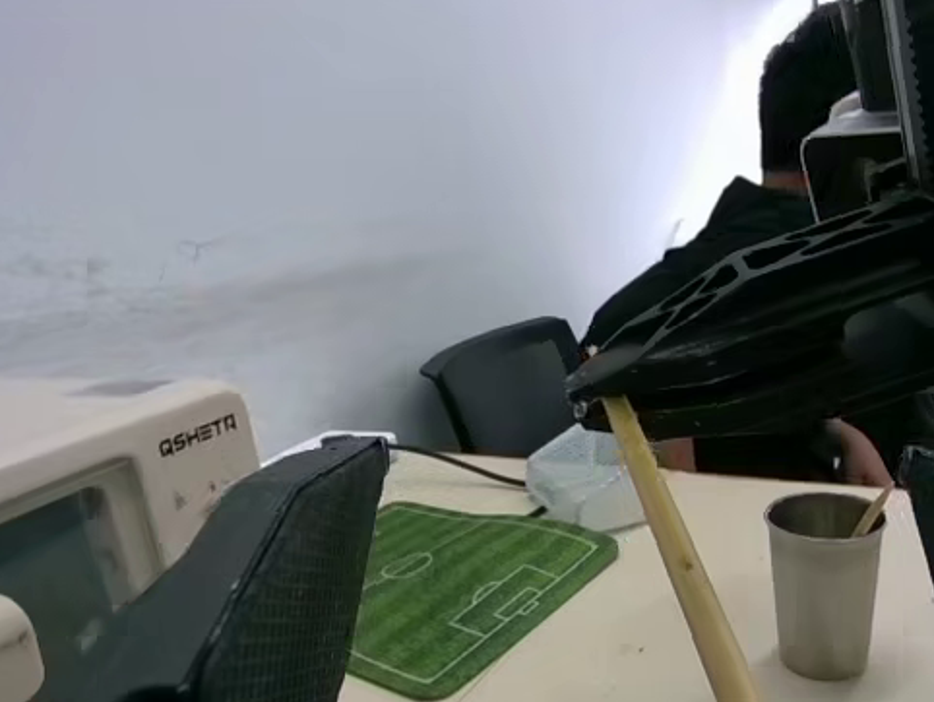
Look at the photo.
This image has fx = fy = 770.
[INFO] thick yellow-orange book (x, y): not in view
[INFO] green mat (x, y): (479, 594)
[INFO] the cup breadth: 5.1 centimeters
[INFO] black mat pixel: black mat not found
